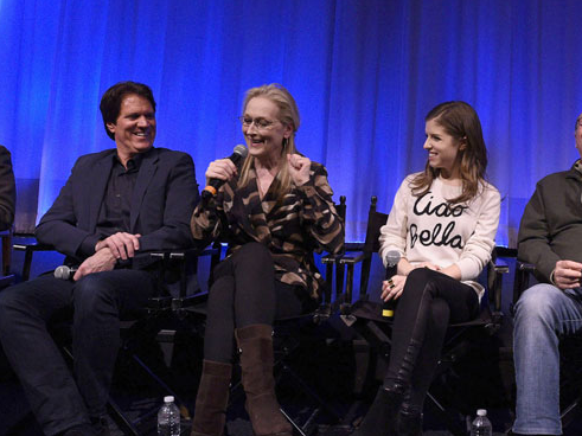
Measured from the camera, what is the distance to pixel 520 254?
8.75 ft

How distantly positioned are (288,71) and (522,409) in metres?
2.55

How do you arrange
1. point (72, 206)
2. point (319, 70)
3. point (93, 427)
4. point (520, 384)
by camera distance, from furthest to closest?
1. point (319, 70)
2. point (72, 206)
3. point (93, 427)
4. point (520, 384)

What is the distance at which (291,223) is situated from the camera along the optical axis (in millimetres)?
2843

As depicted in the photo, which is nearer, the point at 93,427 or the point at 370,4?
the point at 93,427

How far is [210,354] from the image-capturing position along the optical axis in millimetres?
2484

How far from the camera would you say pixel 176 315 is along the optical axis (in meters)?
2.88

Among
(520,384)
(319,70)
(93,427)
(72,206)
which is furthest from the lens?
(319,70)

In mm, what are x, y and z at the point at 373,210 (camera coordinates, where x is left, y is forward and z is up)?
(-424, 3181, 39)

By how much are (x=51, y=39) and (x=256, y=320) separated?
280cm

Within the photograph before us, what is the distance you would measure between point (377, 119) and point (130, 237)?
1664 mm

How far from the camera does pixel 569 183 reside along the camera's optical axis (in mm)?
2789

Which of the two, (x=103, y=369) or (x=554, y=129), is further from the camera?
(x=554, y=129)

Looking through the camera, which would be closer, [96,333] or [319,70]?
[96,333]

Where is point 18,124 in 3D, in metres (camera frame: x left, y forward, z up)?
(1.58, 4.40, 0.56)

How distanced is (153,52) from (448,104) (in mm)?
2169

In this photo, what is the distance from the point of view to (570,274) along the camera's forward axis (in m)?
2.33

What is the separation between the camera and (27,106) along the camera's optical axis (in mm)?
4411

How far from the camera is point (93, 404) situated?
108 inches

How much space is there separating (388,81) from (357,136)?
39cm

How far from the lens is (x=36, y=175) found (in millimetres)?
4315

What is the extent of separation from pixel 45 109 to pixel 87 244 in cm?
168

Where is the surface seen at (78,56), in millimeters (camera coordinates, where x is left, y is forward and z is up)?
(1234, 4363, 991)
